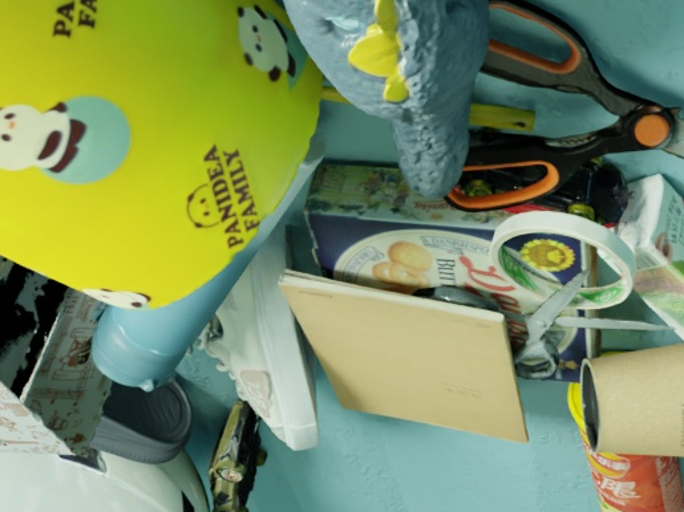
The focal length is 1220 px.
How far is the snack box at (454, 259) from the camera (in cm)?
82.0
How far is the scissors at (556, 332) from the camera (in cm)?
76.5
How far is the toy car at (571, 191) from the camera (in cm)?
72.7
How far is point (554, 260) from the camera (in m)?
0.715
